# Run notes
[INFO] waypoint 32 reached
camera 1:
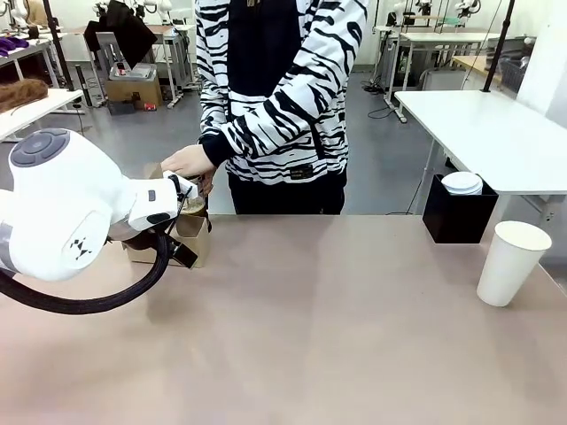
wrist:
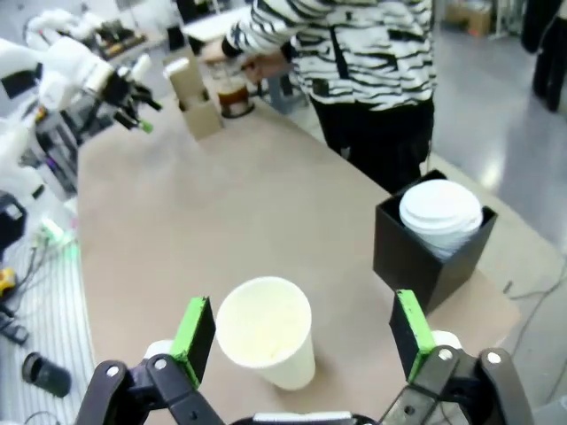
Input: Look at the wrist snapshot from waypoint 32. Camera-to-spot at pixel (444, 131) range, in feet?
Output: 6.6 ft.
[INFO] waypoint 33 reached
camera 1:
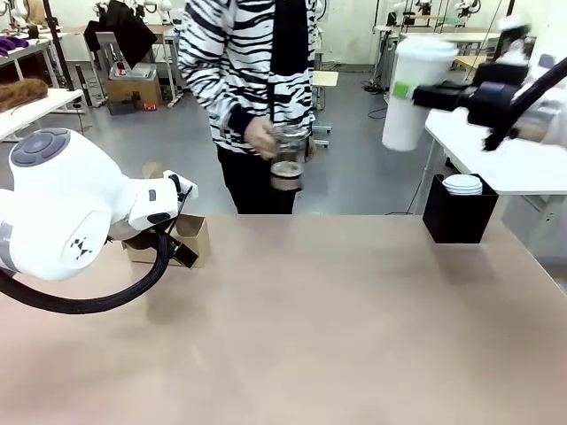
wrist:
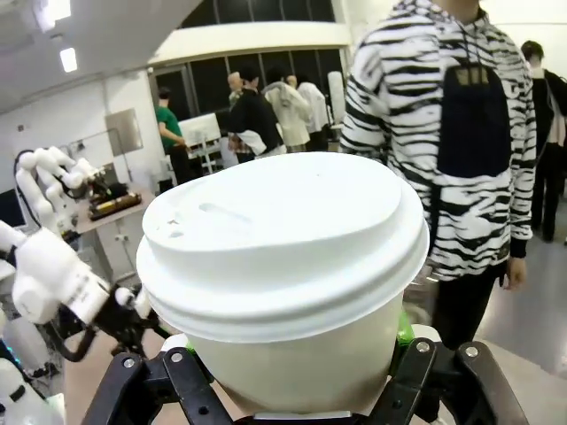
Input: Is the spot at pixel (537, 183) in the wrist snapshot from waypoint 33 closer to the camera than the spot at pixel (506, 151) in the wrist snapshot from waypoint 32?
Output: No.
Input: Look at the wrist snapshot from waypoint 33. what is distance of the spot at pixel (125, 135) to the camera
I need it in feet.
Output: 18.5 ft.
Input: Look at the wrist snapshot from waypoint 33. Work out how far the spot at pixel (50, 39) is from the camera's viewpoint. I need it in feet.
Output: 7.8 ft.
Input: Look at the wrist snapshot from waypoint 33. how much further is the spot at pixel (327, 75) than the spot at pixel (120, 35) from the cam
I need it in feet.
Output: 12.7 ft.
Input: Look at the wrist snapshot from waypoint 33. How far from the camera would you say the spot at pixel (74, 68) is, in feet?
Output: 12.5 ft.
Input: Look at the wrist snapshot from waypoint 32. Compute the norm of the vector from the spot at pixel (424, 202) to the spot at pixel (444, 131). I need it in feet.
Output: 6.7 ft.
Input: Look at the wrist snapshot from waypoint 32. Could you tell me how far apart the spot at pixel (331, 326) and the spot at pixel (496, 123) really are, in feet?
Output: 7.8 ft.
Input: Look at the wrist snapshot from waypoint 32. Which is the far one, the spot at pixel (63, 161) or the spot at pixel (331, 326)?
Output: The spot at pixel (63, 161).
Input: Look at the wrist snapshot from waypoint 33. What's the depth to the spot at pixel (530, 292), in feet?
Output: 5.6 ft.
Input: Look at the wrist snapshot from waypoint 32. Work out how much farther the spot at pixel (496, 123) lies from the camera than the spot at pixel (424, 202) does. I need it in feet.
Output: 5.4 ft.
